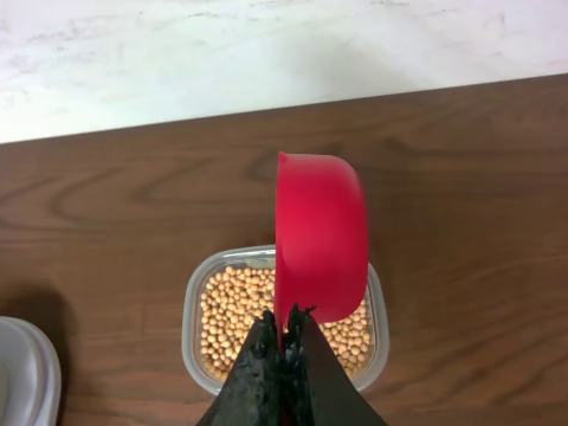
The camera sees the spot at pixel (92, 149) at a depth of 48 centimeters.
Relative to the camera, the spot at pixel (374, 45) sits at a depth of 42 centimeters.
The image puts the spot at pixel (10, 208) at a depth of 45 centimeters.
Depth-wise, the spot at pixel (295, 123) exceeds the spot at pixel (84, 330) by 10 centimeters.
